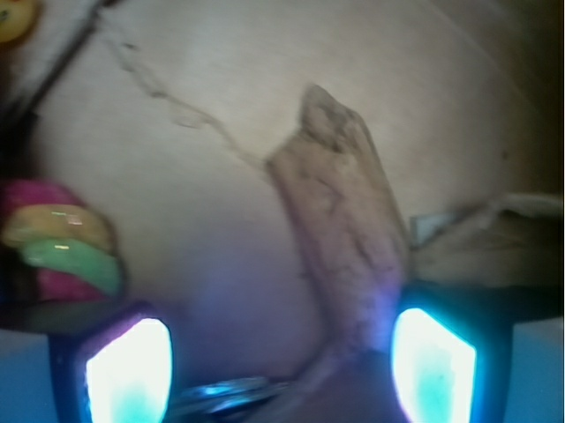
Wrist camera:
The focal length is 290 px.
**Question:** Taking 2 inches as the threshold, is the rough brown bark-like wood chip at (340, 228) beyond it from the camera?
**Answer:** yes

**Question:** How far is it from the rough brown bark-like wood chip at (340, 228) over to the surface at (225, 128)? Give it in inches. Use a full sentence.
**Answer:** Going straight from the rough brown bark-like wood chip at (340, 228) to the surface at (225, 128) covers 1.9 inches.

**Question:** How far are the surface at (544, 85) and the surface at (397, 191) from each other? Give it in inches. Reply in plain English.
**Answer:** Straight-line distance, the surface at (544, 85) to the surface at (397, 191): 2.8 inches.

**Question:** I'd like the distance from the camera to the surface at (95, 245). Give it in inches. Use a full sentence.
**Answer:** The surface at (95, 245) lies at roughly 3.4 inches from the camera.

